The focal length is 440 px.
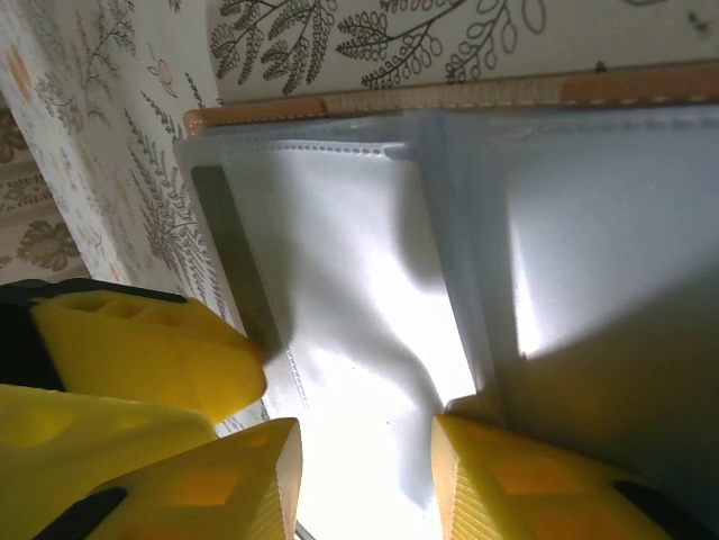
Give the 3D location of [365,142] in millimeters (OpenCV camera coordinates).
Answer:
(0, -21, 71)

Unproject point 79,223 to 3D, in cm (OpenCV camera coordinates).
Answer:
(-27.1, -4.4, 41.5)

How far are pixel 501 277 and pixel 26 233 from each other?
25.33 inches

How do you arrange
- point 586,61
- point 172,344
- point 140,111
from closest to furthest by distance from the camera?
point 586,61 < point 172,344 < point 140,111

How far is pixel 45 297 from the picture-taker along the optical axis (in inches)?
4.79

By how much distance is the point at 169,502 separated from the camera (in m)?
0.06

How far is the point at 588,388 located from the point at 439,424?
3.0 centimetres

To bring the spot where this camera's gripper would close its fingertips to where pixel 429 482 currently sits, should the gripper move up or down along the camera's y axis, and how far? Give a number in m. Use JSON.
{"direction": "down", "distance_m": 0.018}

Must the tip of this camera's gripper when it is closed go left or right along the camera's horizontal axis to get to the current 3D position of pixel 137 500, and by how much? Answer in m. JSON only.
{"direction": "left", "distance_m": 0.033}

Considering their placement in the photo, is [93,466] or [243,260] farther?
[243,260]

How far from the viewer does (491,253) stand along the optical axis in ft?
0.22

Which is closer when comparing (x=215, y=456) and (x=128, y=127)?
(x=215, y=456)

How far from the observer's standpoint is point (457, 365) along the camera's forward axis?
8.3 centimetres

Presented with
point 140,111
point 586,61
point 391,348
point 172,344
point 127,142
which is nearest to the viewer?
point 586,61

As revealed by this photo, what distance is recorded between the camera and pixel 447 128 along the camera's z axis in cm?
6.6

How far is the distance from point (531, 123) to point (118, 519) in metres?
0.07

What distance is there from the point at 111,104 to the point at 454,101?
18.0 cm

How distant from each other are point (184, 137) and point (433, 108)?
106 mm

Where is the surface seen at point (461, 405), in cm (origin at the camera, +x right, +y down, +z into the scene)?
(2.0, 2.7, 8.7)

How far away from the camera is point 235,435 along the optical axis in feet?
0.27

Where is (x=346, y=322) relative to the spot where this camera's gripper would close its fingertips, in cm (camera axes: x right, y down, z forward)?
(-0.5, -2.3, 0.9)

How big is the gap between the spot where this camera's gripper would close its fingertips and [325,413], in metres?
0.05

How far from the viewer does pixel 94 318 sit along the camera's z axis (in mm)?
115

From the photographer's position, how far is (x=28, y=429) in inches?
2.93

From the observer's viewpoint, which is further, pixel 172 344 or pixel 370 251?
pixel 172 344

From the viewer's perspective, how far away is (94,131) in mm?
229
